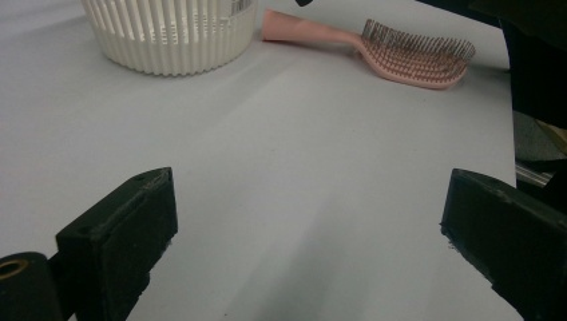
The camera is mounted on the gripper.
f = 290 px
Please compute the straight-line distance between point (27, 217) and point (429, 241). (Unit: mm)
229 millimetres.
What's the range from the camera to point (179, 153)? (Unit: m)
0.195 metres.
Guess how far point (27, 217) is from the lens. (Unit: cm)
15.0 centimetres.
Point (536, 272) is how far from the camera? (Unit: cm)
6.3 centimetres.
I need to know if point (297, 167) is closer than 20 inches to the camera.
Yes.
